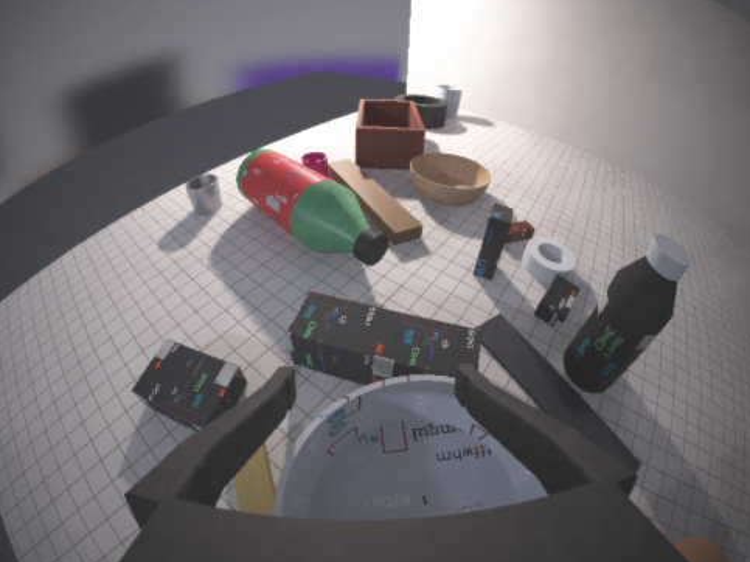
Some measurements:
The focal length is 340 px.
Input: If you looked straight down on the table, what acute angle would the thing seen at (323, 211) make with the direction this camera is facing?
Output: 47 deg
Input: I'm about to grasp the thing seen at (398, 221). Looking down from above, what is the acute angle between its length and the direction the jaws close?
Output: 64 deg
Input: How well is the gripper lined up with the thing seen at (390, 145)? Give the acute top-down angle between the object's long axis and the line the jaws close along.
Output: 87 deg
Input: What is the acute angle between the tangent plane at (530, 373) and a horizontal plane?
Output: 0 deg
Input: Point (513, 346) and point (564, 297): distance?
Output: 7.5 cm
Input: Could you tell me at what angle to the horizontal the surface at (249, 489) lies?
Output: 0 deg
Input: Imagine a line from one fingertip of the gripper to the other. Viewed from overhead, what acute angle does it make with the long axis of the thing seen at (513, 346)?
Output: 61 deg
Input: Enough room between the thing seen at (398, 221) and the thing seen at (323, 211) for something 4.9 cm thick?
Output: nope
